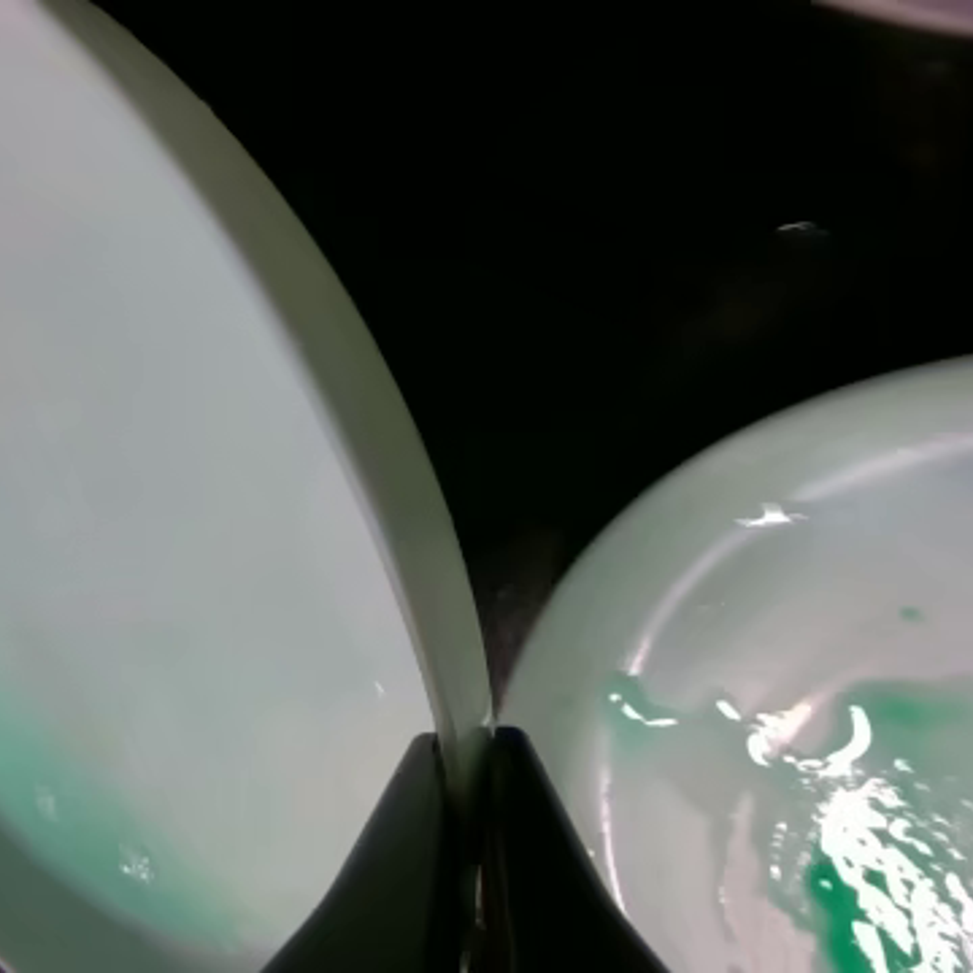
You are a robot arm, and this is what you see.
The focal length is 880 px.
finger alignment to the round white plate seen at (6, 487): left 0.08 metres and up 0.01 metres
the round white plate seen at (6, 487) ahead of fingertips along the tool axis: 0.06 metres
